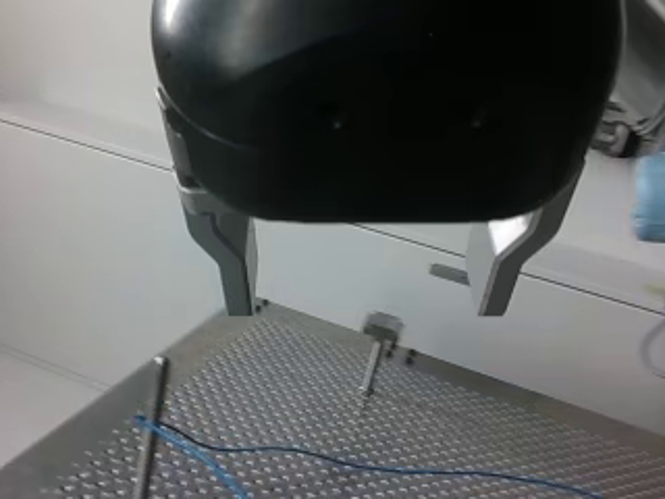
Input: What's the camera's distance to point (630, 161)?
Output: Relative to the camera, point (630, 161) sits at a depth of 1.42 m.
Input: How far away from the viewer does the thin upright metal post @ (152, 416) sit?
Output: Along the camera's viewing axis, the thin upright metal post @ (152, 416) is 0.50 m out.
Input: distance from the thin upright metal post @ (152, 416) to point (410, 296)?
Output: Between the thin upright metal post @ (152, 416) and point (410, 296), the distance is 0.96 m.
